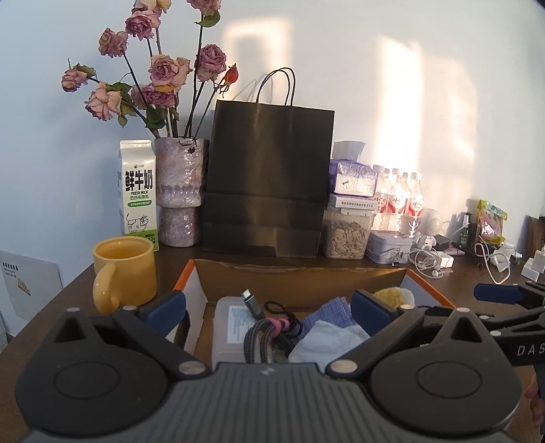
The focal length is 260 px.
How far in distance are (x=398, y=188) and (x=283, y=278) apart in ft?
1.585

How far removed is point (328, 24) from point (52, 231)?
105.8 cm

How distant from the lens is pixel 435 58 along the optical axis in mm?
586

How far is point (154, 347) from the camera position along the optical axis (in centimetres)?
6.4

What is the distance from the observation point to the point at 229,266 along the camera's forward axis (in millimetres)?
342

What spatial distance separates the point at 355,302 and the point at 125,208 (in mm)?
473

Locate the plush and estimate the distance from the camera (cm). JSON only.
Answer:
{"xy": [392, 295], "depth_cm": 23.0}

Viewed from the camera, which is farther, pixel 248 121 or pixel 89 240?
pixel 89 240

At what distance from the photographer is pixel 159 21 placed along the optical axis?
32.0cm

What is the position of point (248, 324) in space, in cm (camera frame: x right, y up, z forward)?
(-2.2, -9.4, 22.4)

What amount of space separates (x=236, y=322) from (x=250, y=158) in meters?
0.382

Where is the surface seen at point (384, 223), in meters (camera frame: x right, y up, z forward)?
(0.302, -0.003, 0.656)

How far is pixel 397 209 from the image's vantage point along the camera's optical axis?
2.117 ft

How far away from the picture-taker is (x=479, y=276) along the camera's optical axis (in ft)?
1.703

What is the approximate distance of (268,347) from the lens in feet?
0.667

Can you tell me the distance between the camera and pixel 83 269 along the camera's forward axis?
0.667 metres

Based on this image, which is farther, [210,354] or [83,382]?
[210,354]

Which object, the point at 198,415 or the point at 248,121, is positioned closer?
the point at 198,415

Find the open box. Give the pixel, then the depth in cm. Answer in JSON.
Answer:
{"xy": [298, 274], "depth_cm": 35.1}
